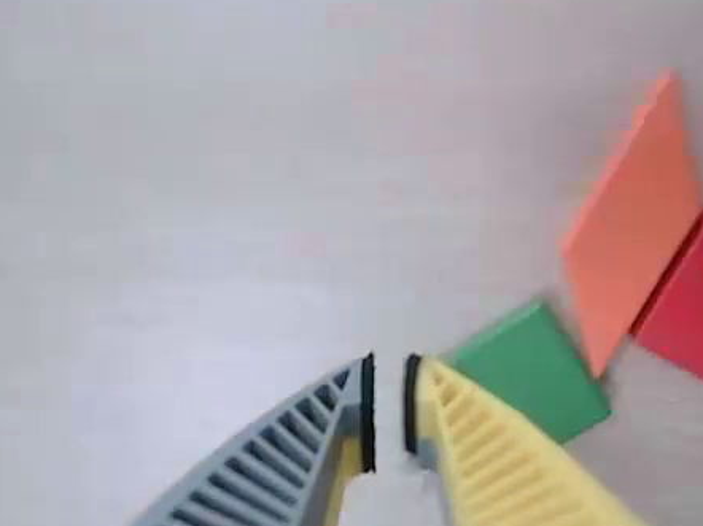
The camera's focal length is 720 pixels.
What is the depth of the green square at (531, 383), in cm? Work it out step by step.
Physical size ≈ 3.5 cm
Edge pixels: (492, 325), (570, 440)
Size in pixels = √((570 - 492)² + (440 - 325)²) = 139 px
Depth = focal length × physical size / size in pixels = 720 × 3.5 / 139 = 18.1 cm
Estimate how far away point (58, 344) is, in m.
0.199
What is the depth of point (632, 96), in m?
0.170
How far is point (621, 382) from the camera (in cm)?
18.7
